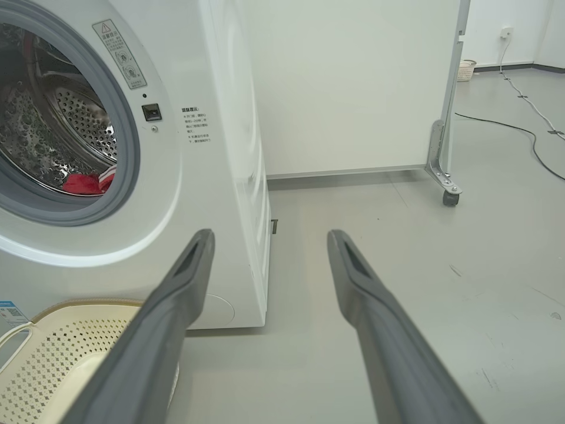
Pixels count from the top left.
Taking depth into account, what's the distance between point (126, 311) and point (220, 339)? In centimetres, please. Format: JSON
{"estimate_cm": 19.5}

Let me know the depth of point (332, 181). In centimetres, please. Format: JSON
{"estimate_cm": 113.0}

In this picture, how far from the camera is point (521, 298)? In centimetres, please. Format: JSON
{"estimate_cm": 62.7}

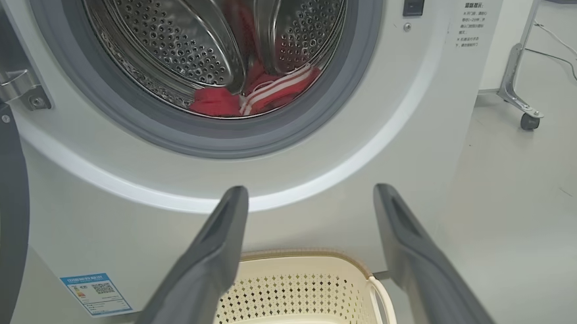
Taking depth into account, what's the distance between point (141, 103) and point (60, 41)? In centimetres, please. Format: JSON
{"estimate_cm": 8.9}

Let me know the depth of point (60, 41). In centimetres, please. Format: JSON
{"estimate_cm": 29.3}

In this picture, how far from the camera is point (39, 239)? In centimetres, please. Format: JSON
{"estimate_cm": 39.5}

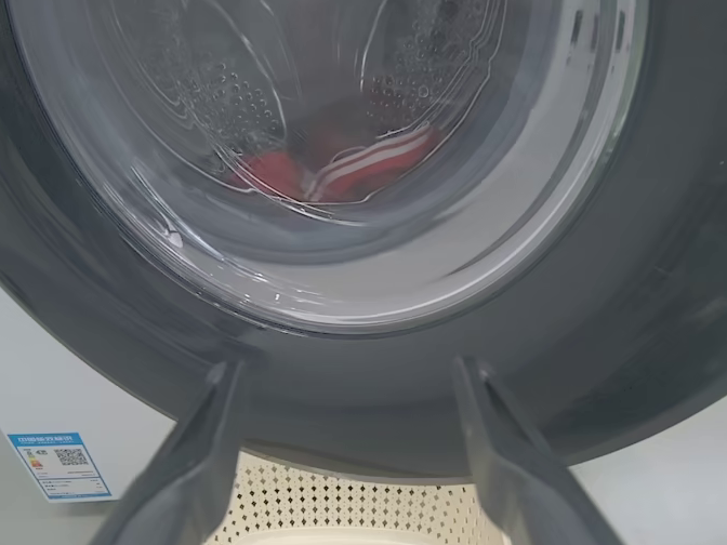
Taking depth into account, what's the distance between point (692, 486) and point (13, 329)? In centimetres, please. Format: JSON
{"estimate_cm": 68.1}

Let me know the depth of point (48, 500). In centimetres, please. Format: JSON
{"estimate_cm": 48.6}

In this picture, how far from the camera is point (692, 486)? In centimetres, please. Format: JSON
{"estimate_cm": 57.2}

